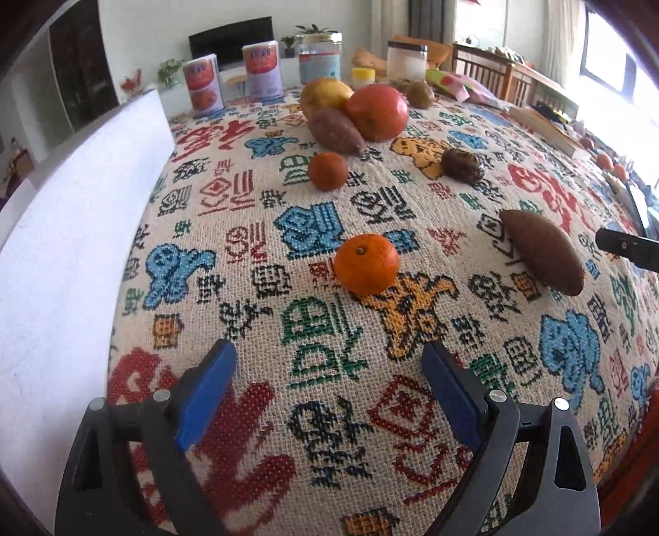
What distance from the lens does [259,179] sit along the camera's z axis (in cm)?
21.0

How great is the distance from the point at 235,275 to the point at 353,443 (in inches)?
4.43

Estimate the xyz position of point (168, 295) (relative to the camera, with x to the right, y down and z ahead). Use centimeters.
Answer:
(-10.1, 1.4, 14.0)

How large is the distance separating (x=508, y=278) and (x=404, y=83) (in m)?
0.471

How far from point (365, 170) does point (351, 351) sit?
0.157 m

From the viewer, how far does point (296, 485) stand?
0.080m

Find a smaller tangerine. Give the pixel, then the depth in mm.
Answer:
(328,170), 177 mm

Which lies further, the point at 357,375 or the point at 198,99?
the point at 198,99

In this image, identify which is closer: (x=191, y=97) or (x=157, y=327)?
(x=157, y=327)

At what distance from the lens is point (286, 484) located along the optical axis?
0.080 metres

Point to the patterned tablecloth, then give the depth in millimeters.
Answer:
(255,412), 101 millimeters

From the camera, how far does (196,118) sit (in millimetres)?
367

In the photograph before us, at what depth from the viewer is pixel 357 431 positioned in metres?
0.095

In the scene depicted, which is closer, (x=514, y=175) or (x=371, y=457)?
(x=371, y=457)

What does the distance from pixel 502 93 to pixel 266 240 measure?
2175 mm

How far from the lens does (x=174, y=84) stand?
174.4cm

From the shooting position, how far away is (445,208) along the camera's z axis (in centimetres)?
17.8

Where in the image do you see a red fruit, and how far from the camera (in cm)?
(377, 112), 21.0 cm

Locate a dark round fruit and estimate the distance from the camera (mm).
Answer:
[462, 164], 191 mm

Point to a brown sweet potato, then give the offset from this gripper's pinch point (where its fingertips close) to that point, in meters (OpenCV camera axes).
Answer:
[543, 251], offset (0.143, -0.049, -0.008)

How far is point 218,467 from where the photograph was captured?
0.083m

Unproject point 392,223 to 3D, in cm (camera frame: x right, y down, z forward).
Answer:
(4.5, -3.4, 16.8)

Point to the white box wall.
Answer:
(70, 222)
